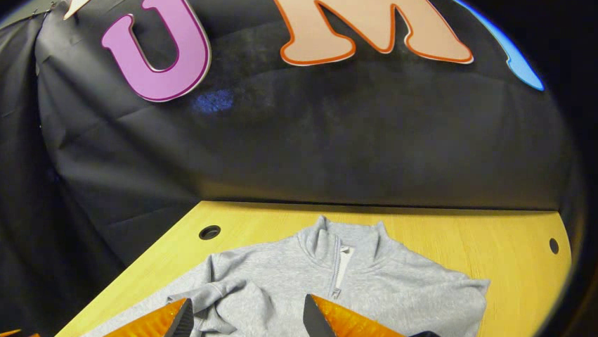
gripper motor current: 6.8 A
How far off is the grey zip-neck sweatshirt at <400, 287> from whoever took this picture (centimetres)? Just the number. 25.5
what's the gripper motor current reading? it's 6.8 A
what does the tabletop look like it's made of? it looks like light wood or a wood-look laminate.
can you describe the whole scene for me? a grey top with a short zip at the neck is spread on a yellowish table, with one sleeve bunched up. behind it hangs a dark, wrinkled sheet with big colourful letters along the top. orange and black gripper fingers poke in from the bottom.
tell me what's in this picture a grey zip-neck top is lying on a table in front of a black backdrop, with gripper fingers at the bottom edge.
